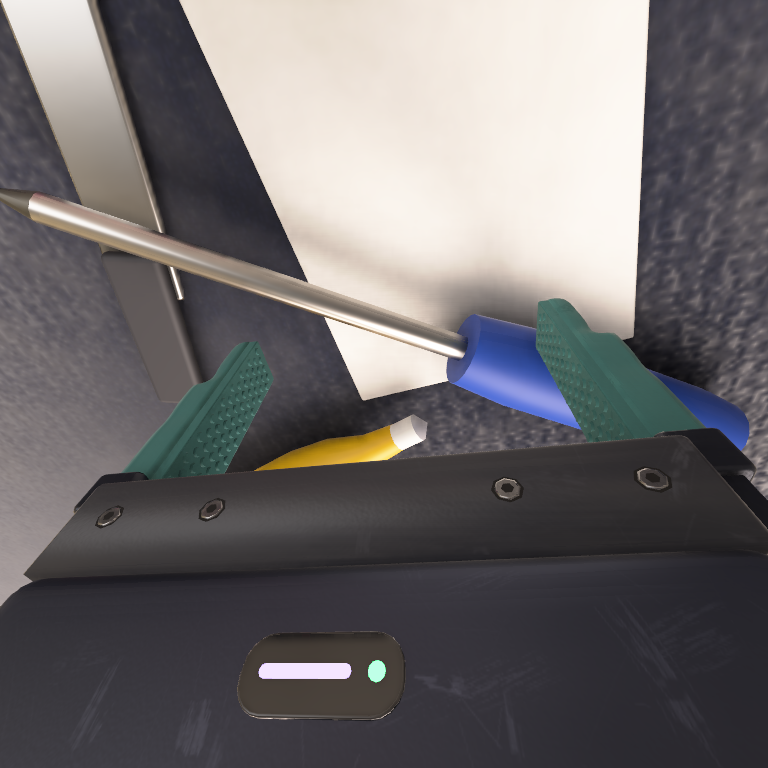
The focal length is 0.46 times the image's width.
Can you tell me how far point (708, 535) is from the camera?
4.7cm

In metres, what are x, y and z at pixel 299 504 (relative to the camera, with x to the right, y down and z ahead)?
(-0.014, 0.020, 0.063)

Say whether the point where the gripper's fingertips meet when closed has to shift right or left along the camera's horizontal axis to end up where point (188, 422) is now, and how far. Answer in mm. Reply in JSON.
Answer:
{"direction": "left", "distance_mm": 63}

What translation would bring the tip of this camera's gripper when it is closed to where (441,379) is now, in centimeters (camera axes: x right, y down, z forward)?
(2.9, 1.4, 6.1)

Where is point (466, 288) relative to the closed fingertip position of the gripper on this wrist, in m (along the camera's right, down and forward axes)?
(0.036, -0.030, 0.029)

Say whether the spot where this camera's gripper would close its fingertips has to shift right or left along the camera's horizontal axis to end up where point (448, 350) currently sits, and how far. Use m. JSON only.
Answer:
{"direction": "right", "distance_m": 0.025}

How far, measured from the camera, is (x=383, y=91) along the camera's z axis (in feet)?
0.457

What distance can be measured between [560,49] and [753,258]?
0.128 metres

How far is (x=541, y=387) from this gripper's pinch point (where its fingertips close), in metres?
0.069

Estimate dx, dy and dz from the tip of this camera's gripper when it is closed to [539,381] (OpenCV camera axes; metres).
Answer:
(0.064, 0.015, 0.011)

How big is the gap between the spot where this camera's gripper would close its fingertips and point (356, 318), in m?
0.022

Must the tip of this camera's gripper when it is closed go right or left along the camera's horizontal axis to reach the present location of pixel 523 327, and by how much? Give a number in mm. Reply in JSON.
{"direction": "right", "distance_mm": 60}

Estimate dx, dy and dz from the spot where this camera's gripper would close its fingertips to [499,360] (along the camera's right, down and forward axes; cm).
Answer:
(4.6, 0.6, 0.9)

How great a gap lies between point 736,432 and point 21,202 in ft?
1.064

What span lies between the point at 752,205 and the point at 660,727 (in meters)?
0.208

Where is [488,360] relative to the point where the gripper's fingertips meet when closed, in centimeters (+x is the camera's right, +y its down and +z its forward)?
(4.1, 0.6, 0.9)

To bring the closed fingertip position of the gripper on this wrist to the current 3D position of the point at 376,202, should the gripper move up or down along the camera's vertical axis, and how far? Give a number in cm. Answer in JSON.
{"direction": "up", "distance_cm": 6.2}

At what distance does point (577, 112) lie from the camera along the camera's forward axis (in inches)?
5.50

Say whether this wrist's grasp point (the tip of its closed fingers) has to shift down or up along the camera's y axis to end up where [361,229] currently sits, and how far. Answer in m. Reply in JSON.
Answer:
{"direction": "up", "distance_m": 0.053}

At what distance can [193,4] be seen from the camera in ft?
0.422
